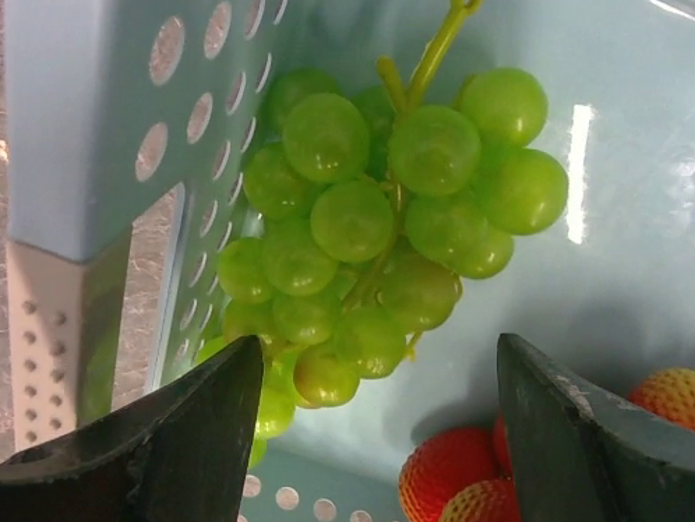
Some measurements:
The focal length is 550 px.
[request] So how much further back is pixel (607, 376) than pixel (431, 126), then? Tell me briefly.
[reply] Estimated 66 millimetres.
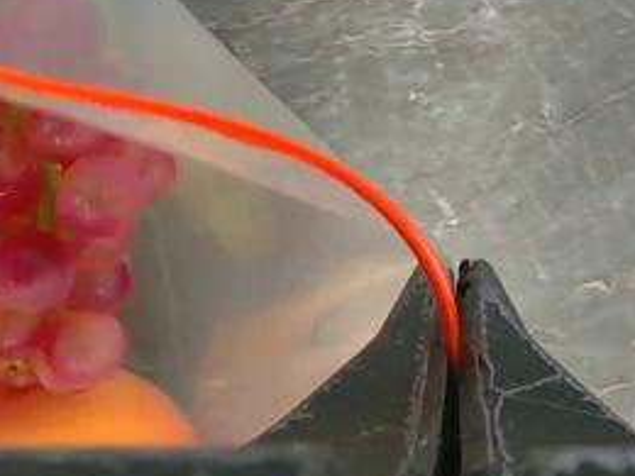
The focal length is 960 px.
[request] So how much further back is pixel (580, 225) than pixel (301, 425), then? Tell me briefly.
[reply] Estimated 272 millimetres.
